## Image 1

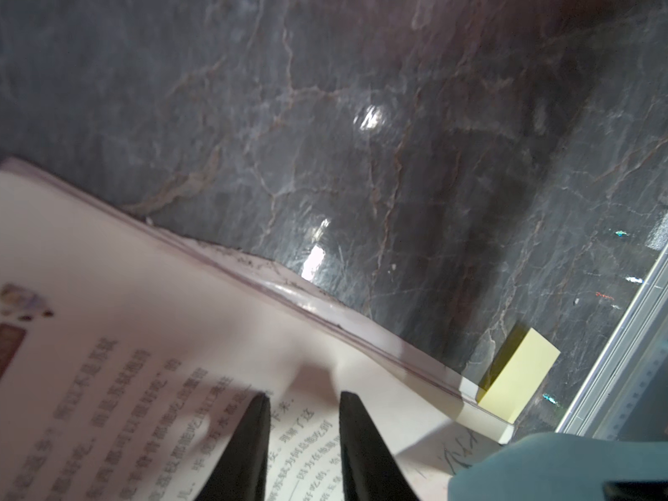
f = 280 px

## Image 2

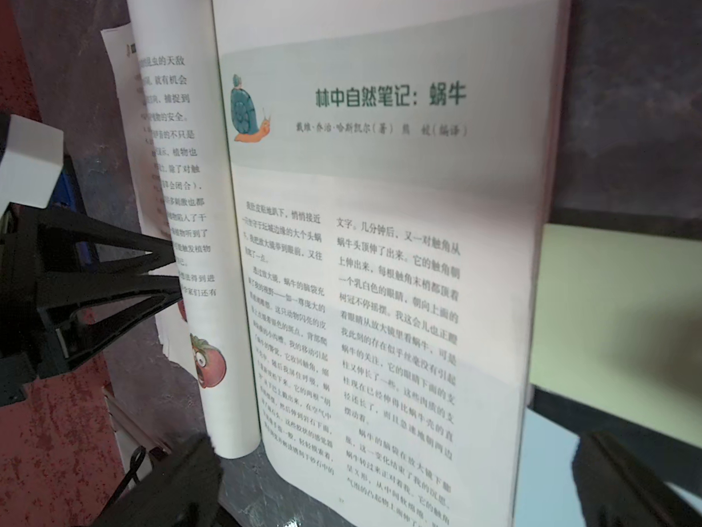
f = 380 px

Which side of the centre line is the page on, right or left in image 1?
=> Left.
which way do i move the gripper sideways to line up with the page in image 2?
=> Left.
